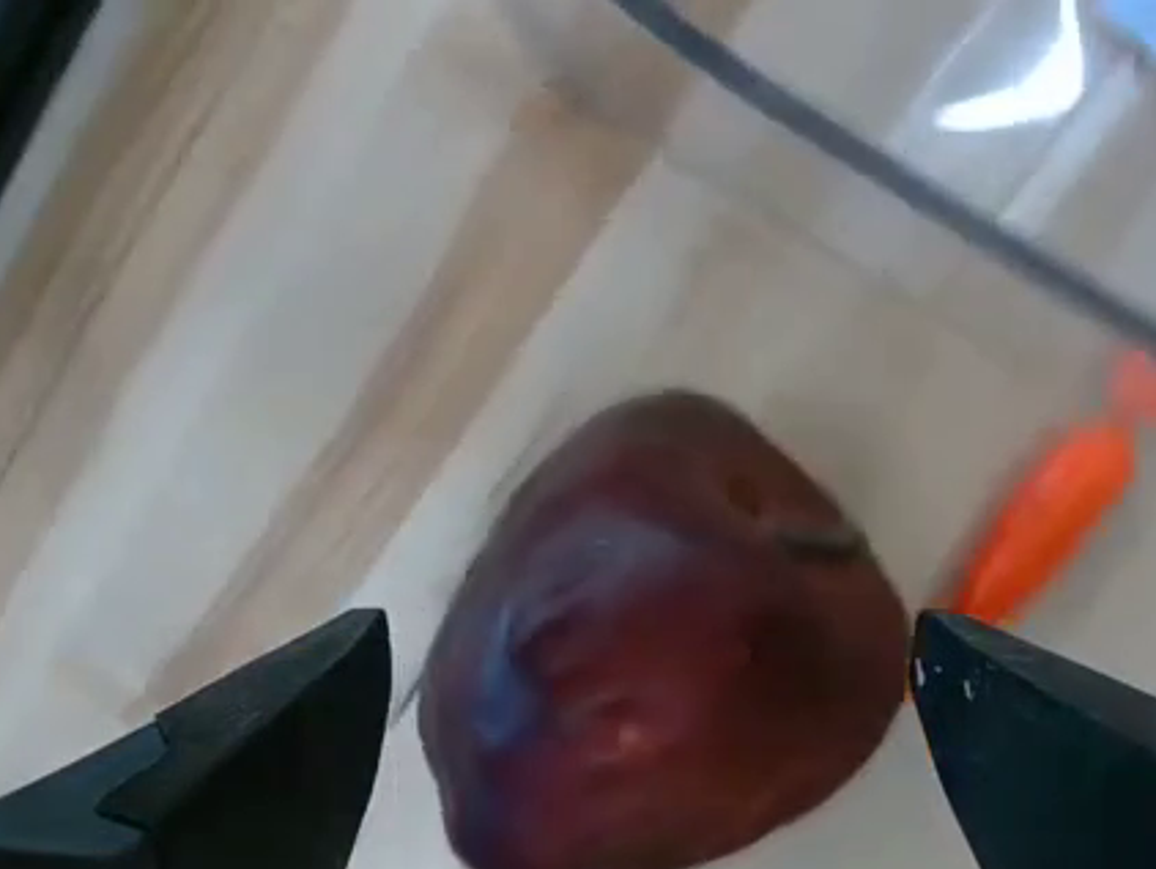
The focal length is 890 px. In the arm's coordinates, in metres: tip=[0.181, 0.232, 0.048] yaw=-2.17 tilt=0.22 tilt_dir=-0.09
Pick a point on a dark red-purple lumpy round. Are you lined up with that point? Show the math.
Dark red-purple lumpy round: pixel (656, 645)
Where the gripper would land: (663, 655)
Offset right in the picture ≈ -0.001 m
Offset up in the picture ≈ 0.003 m
Picture right, in the arm's axes = (cos(yaw), sin(yaw)) = (cos(-2.17), sin(-2.17)) = (-0.564, -0.826)
Picture up, in the arm's axes = (-sin(yaw), cos(yaw)) = (0.826, -0.564)
Move = offset right × picture right + offset up × picture up = -0.001 × (-0.564, -0.826) + 0.003 × (0.826, -0.564) = (0.003, -0.001) m
Goal = tip + move = (0.181, 0.232) + (0.003, -0.001) = (0.184, 0.231) m
Length of the move = √(0.003² + (-0.001)²) = 0.003 m
Lined up (within 0.02 m)? 0.003 < 0.02, so yes
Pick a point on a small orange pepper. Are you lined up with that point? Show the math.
Small orange pepper: pixel (1047, 522)
Where the gripper would land: (663, 655)
Offset right in the picture ≈ 0.065 m
Offset up in the picture ≈ 0.008 m
Picture right, in the arm's axes = (cos(yaw), sin(yaw)) = (cos(-2.17), sin(-2.17)) = (-0.564, -0.826)
Picture up, in the arm's axes = (-sin(yaw), cos(yaw)) = (0.826, -0.564)
Move = offset right × picture right + offset up × picture up = 0.065 × (-0.564, -0.826) + 0.008 × (0.826, -0.564) = (-0.030, -0.058) m
Goal = tip + move = (0.181, 0.232) + (-0.030, -0.058) = (0.151, 0.174) m
Length of the move = √((-0.030)² + (-0.058)²) = 0.065 m
Lined up (within 0.02 m)? 0.065 ≥ 0.02, so no
